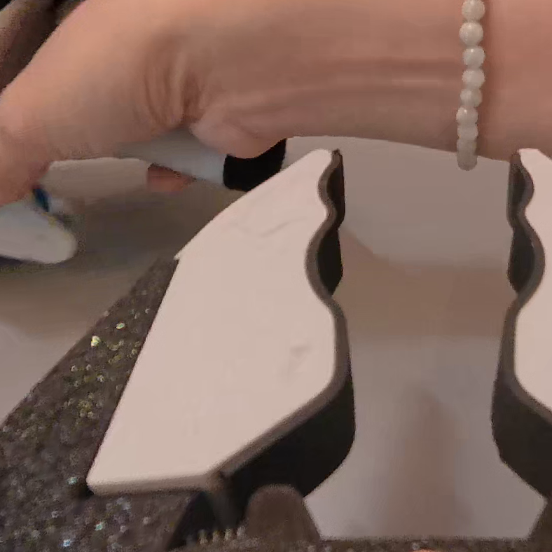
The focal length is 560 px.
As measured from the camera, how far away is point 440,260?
242mm

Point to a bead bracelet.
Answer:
[473, 47]

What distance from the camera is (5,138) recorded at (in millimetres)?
202

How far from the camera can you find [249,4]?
0.537 ft

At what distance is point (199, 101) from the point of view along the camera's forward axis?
18.7cm

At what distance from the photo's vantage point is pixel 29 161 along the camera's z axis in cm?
20.9

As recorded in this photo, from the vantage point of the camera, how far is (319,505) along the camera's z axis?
193mm
